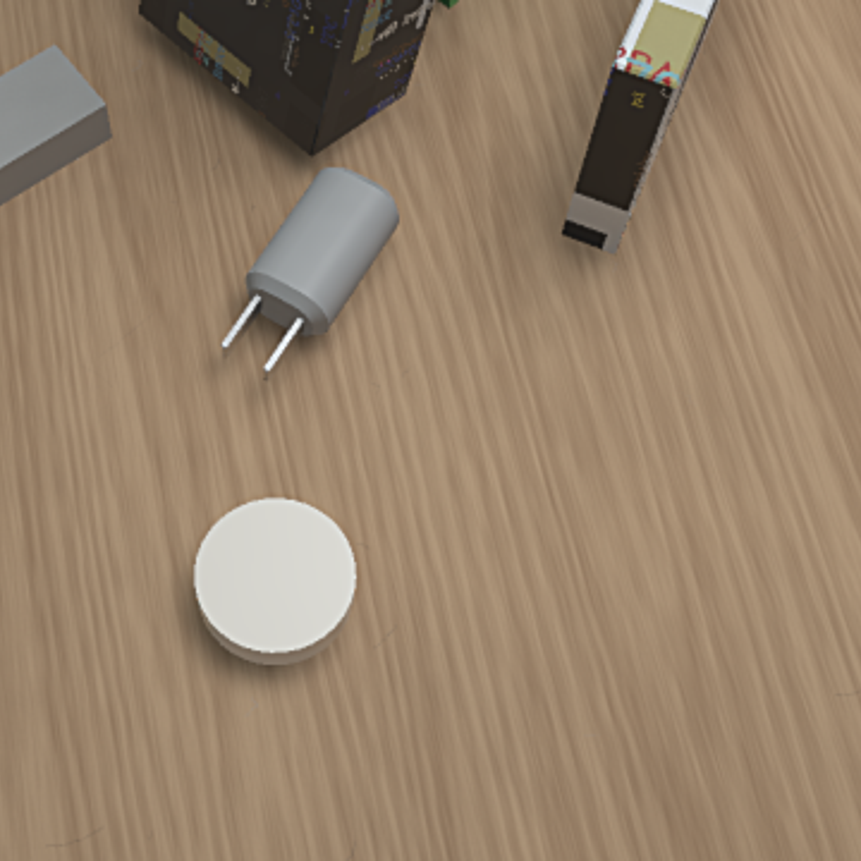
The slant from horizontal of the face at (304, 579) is 0°.
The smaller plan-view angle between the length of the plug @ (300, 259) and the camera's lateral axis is 61°.
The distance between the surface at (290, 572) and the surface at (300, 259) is 81 millimeters.
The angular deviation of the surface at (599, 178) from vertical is 0°.
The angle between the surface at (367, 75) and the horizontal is 90°.
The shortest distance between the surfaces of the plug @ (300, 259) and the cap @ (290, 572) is 34 millimeters.
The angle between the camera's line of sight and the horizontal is 66°.
